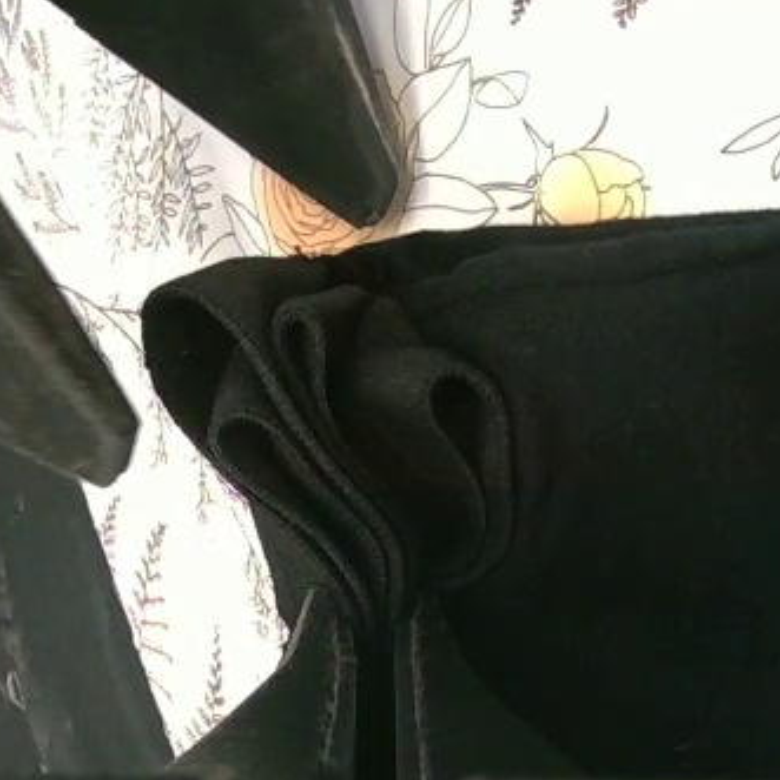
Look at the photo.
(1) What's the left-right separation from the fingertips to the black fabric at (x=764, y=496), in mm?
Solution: right: 49
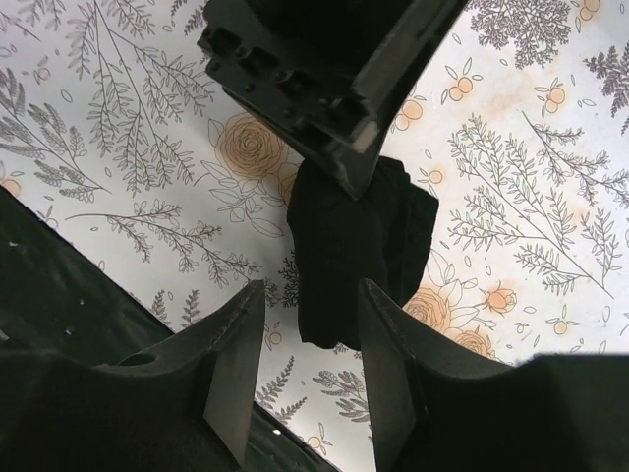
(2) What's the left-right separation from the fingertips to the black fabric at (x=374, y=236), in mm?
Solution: right: 31
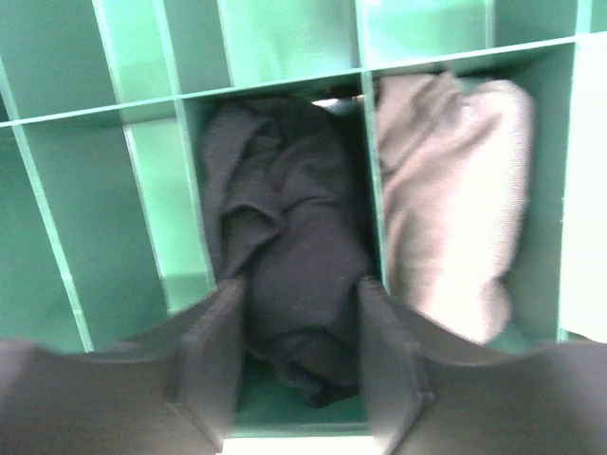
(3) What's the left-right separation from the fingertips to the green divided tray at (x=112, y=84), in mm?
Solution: left: 94
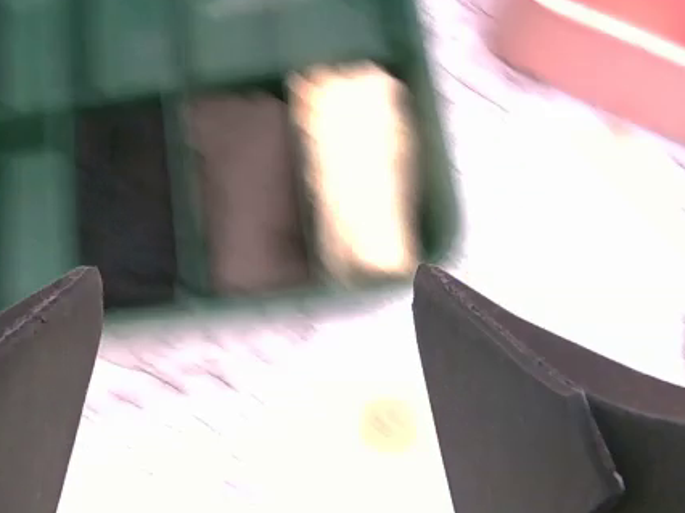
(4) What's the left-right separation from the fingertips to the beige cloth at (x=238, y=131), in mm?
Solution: left: 11
